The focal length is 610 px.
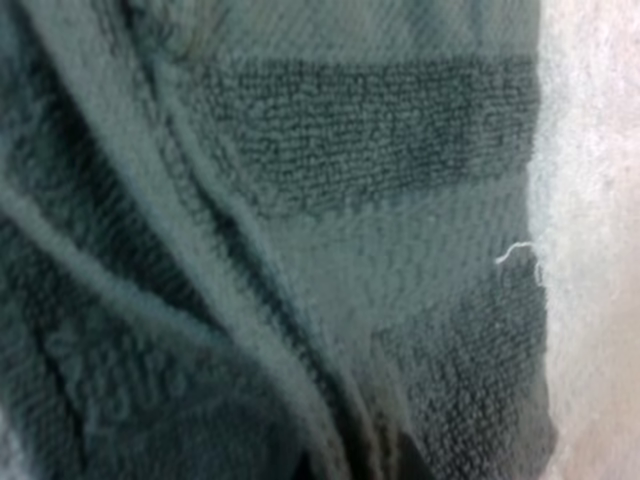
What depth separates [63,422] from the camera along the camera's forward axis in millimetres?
84

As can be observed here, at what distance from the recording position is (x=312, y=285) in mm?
106

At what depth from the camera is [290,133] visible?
10.3 cm

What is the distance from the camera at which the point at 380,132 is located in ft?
0.38

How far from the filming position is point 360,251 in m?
0.12

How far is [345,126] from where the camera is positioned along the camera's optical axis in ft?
0.36

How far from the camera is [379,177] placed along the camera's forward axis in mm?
118

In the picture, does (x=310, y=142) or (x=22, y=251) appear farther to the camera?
(x=310, y=142)

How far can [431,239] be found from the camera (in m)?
0.13

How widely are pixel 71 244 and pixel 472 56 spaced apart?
0.312 ft

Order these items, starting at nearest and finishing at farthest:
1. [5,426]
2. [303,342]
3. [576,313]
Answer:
[5,426] < [303,342] < [576,313]

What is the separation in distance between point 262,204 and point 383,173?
0.03 metres

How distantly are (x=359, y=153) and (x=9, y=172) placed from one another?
0.06 meters

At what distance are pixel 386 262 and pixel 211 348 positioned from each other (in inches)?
1.58

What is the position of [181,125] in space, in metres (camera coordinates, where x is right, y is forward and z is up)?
(-0.023, 0.091, 0.019)

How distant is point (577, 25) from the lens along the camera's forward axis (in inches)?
8.08

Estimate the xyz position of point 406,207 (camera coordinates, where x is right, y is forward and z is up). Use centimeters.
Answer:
(1.5, 12.3, 0.9)

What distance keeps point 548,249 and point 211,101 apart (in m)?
0.11

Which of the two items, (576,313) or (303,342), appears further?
(576,313)

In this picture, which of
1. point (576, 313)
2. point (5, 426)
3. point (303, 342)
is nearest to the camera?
point (5, 426)

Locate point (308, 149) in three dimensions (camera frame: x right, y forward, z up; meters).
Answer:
(-0.004, 0.106, 0.018)

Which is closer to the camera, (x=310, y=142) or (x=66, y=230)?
(x=66, y=230)
